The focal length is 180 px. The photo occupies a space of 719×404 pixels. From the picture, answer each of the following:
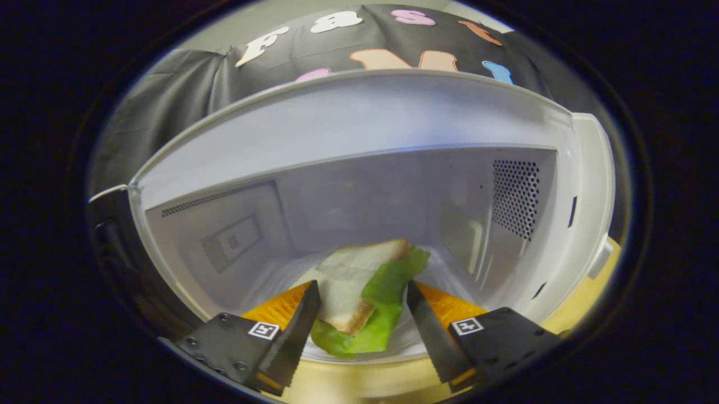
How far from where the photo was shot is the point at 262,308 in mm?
78

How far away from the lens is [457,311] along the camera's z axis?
0.074 m

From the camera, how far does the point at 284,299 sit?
94 mm

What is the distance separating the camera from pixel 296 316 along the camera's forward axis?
76 mm

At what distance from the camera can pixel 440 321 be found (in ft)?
0.219
